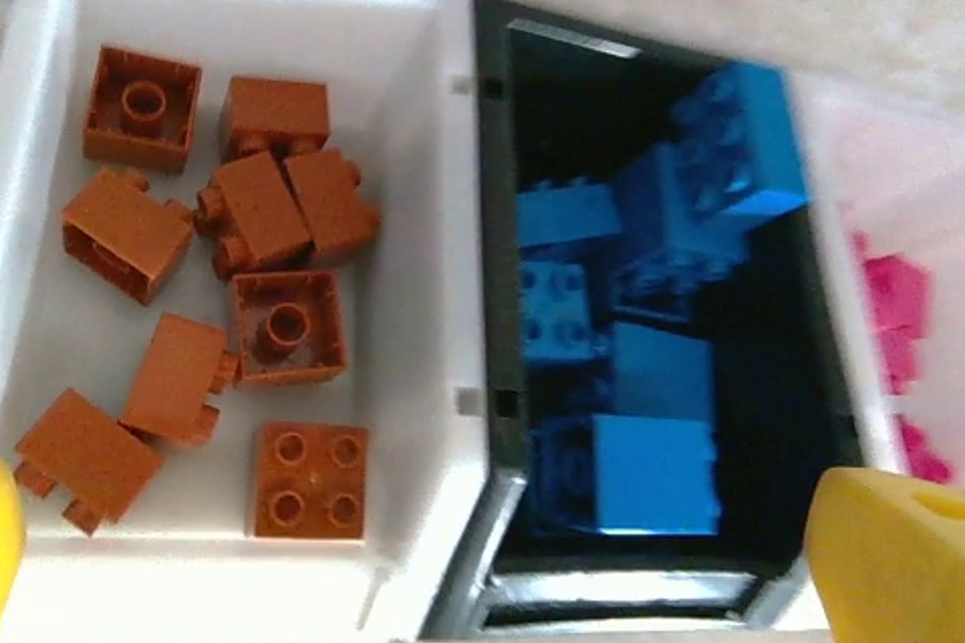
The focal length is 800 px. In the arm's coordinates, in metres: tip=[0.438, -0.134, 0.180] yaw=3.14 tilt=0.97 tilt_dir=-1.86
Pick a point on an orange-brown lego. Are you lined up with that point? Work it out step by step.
Orange-brown lego: at (311, 466)
Spot straight below the gripper: (229, 554)
Offset right in the picture ≈ 0.024 m
Offset up in the picture ≈ 0.024 m
Picture right, in the arm's axes = (cos(yaw), sin(yaw)) = (cos(3.14), sin(3.14)) = (-1.000, 0.002)
Picture up, in the arm's axes = (-sin(yaw), cos(yaw)) = (-0.002, -1.000)
Move = offset right × picture right + offset up × picture up = 0.024 × (-1.000, 0.002) + 0.024 × (-0.002, -1.000) = (-0.024, -0.024) m
Target = tip + move = (0.438, -0.134) + (-0.024, -0.024) = (0.414, -0.158) m
Distance to move = √((-0.024)² + (-0.024)²) = 0.034 m
Lined up (within 0.02 m)? 0.034 ≥ 0.02, so no
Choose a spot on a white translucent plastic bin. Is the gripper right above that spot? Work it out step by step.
White translucent plastic bin: at (182, 7)
Spot straight below the gripper: (229, 554)
Offset right in the picture ≈ -0.032 m
Offset up in the picture ≈ 0.143 m
Picture right, in the arm's axes = (cos(yaw), sin(yaw)) = (cos(3.14), sin(3.14)) = (-1.000, 0.002)
Picture up, in the arm's axes = (-sin(yaw), cos(yaw)) = (-0.002, -1.000)
Move = offset right × picture right + offset up × picture up = -0.032 × (-1.000, 0.002) + 0.143 × (-0.002, -1.000) = (0.032, -0.143) m
Target = tip + move = (0.438, -0.134) + (0.032, -0.143) = (0.470, -0.277) m
Distance to move = √(0.032² + (-0.143)²) = 0.147 m
Lined up (within 0.02 m)? 0.147 ≥ 0.02, so no
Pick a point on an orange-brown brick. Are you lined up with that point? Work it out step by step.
Orange-brown brick: at (79, 450)
Spot straight below the gripper: (229, 554)
Offset right in the picture ≈ -0.038 m
Offset up in the picture ≈ 0.023 m
Picture right, in the arm's axes = (cos(yaw), sin(yaw)) = (cos(3.14), sin(3.14)) = (-1.000, 0.002)
Picture up, in the arm's axes = (-sin(yaw), cos(yaw)) = (-0.002, -1.000)
Move = offset right × picture right + offset up × picture up = -0.038 × (-1.000, 0.002) + 0.023 × (-0.002, -1.000) = (0.038, -0.023) m
Target = tip + move = (0.438, -0.134) + (0.038, -0.023) = (0.476, -0.157) m
Distance to move = √(0.038² + (-0.023)²) = 0.044 m
Lined up (within 0.02 m)? 0.044 ≥ 0.02, so no
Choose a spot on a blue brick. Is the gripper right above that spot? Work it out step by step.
Blue brick: at (736, 154)
Spot straight below the gripper: (229, 554)
Offset right in the picture ≈ 0.136 m
Offset up in the picture ≈ 0.116 m
Picture right, in the arm's axes = (cos(yaw), sin(yaw)) = (cos(3.14), sin(3.14)) = (-1.000, 0.002)
Picture up, in the arm's axes = (-sin(yaw), cos(yaw)) = (-0.002, -1.000)
Move = offset right × picture right + offset up × picture up = 0.136 × (-1.000, 0.002) + 0.116 × (-0.002, -1.000) = (-0.136, -0.116) m
Target = tip + move = (0.438, -0.134) + (-0.136, -0.116) = (0.302, -0.250) m
Distance to move = √((-0.136)² + (-0.116)²) = 0.179 m
Lined up (within 0.02 m)? 0.179 ≥ 0.02, so no
